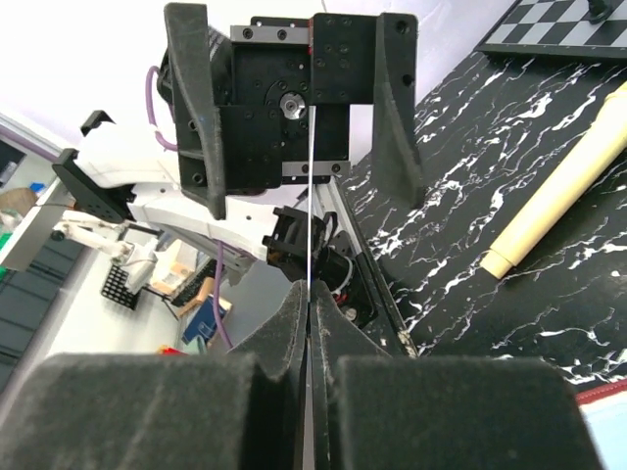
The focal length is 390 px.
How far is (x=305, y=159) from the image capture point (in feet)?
0.826

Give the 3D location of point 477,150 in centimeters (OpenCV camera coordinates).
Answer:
(22.5, -12.2, 52.6)

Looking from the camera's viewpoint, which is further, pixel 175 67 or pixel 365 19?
pixel 365 19

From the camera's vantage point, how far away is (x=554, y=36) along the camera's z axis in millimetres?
499

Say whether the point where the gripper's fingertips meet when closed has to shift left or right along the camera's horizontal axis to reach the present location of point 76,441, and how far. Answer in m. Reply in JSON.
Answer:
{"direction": "left", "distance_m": 0.017}

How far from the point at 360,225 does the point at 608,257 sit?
1.182 feet

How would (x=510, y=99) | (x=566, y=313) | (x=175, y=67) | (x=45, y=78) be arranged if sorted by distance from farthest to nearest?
(x=45, y=78) → (x=510, y=99) → (x=566, y=313) → (x=175, y=67)

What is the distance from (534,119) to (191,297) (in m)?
0.892

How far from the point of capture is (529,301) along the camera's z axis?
36.7 cm

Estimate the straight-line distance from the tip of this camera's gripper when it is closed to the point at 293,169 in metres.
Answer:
0.115

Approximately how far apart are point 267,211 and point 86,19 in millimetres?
419

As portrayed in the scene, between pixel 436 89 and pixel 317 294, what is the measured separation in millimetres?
666

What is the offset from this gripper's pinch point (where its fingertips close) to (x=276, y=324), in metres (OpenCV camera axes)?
(-0.008, 0.002, -0.052)

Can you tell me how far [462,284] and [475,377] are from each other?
1.413ft

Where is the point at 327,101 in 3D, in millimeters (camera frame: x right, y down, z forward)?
(8, -83, 232)

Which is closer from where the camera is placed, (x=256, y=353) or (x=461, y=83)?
(x=256, y=353)

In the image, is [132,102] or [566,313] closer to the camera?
[566,313]

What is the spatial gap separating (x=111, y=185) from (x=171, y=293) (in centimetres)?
69.8

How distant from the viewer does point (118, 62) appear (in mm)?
628

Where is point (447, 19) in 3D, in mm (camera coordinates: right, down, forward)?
(235, -387, 669)

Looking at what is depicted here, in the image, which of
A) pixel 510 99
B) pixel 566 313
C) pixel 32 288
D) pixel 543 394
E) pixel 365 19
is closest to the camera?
pixel 543 394

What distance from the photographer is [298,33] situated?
0.226 meters

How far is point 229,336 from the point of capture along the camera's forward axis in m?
0.785

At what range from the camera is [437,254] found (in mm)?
485

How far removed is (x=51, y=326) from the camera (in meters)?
2.230

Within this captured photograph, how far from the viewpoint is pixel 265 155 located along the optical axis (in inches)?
9.22

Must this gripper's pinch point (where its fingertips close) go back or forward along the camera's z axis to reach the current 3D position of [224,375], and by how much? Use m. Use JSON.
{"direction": "back", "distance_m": 0.117}
